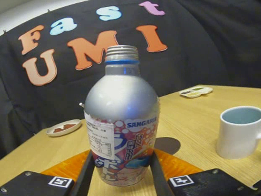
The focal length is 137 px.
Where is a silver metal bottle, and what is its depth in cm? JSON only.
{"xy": [121, 114], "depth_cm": 9.1}
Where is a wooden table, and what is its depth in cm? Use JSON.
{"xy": [206, 114], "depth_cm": 32.5}
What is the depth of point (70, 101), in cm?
88.5
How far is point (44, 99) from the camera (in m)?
0.880
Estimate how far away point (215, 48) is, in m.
0.738
